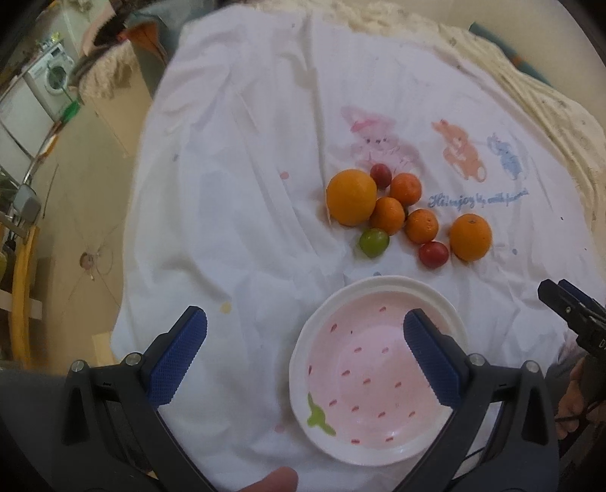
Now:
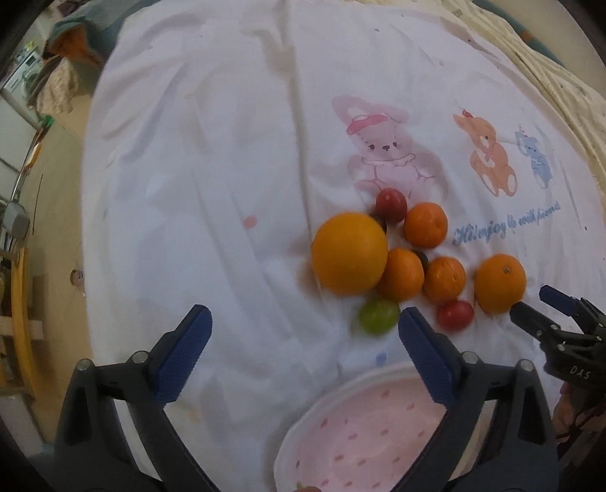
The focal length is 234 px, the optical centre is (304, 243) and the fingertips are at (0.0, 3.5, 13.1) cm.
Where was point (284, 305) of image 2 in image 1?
[306, 230]
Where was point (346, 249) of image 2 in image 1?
[349, 188]
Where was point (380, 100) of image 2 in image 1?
[376, 110]
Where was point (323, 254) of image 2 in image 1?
[334, 192]
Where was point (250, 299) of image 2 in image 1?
[283, 222]
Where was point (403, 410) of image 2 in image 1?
[398, 327]
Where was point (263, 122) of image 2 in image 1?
[293, 118]
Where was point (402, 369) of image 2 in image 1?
[392, 281]
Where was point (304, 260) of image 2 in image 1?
[320, 203]
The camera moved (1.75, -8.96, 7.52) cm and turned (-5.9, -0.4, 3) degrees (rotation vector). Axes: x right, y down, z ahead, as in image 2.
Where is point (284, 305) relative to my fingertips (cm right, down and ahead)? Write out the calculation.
Match in image 1: (306, 230)
Lens distortion: small
Without the rotation = (306, 230) rotated by (5.9, 0.4, -3) degrees = (306, 205)
Parallax in y = 205 - 305 = -100 px
Pixels from centre = 205 - 243 = -38 px
Depth = (focal length · move down - pixels from centre · move ahead) / parallax = (234 · (-8.96) - (-38) · 7.52) / (-100) = (-2096.64 - (-285.76)) / (-100) = -1810.88 / (-100) = 18.1 cm
Right of the camera ≈ -1.6 cm
Down from the camera ≈ 5.0 cm
Offset = (right, down, depth) - fingertips = (-1.6, 5.0, 18.1) - (0.0, 3.5, 13.1) = (-1.6, 1.5, 5.0) cm
Between the fingers? no
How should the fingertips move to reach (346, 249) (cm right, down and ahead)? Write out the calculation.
Match in image 1: (349, 188)
Lens distortion: small
Without the rotation = (349, 188) rotated by (5.9, 0.4, -3) degrees = (348, 159)
Parallax in y = 159 - 249 = -90 px
Pixels from centre = 159 - 243 = -84 px
Depth = (focal length · move down - pixels from centre · move ahead) / parallax = (234 · (-8.96) - (-84) · 7.52) / (-90) = (-2096.64 - (-631.68)) / (-90) = -1464.96 / (-90) = 16.3 cm
Right of the camera = (x - centre x) · depth / focal length = (346 - 304) · 16.3 / 234 = 2.9 cm
Down from the camera = (y - centre y) · depth / focal length = (249 - 243) · 16.3 / 234 = 0.4 cm
Offset = (right, down, depth) - fingertips = (2.9, 0.4, 16.3) - (0.0, 3.5, 13.1) = (2.9, -3.1, 3.2) cm
Between the fingers? no
